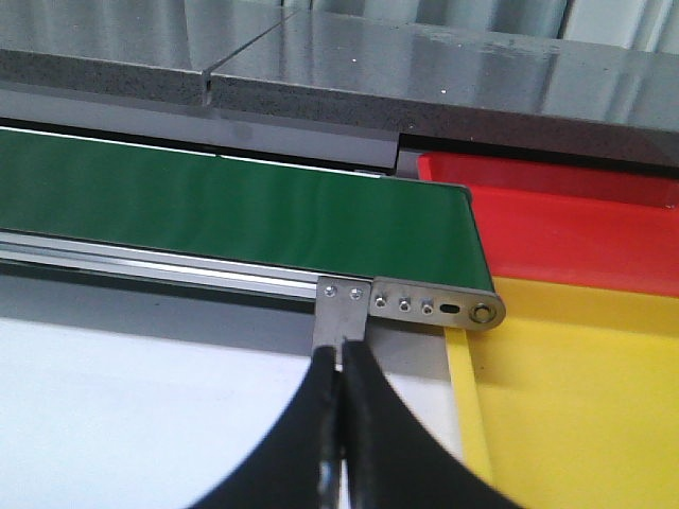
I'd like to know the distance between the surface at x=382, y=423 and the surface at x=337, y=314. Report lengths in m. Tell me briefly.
Just about 0.250 m.
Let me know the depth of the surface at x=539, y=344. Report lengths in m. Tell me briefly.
The camera is 0.381 m from the surface at x=539, y=344.
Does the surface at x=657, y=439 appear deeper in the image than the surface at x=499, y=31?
No
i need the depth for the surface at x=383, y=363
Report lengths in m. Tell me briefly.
The depth is 0.354 m.
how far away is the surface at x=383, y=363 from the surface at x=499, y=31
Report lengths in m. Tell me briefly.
It comes to 0.956 m.
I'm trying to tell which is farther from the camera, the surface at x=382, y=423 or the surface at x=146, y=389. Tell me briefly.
Looks like the surface at x=146, y=389.
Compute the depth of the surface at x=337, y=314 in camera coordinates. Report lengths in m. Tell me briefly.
Estimated at 0.329 m.
